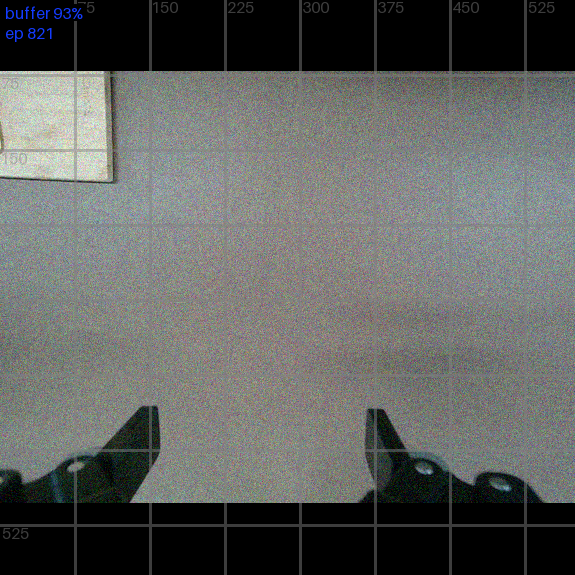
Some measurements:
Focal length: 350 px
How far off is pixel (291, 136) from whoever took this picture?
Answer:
509 millimetres
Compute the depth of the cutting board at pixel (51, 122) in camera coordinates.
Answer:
498 millimetres
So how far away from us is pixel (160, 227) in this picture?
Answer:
532 millimetres
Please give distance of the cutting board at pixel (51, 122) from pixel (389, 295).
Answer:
554 millimetres
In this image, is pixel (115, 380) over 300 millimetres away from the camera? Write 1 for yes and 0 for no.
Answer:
1
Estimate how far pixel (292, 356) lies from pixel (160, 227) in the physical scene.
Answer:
285 millimetres
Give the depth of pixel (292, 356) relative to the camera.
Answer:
564 millimetres
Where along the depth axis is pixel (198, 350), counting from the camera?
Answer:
564 millimetres
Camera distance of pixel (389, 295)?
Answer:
546 millimetres
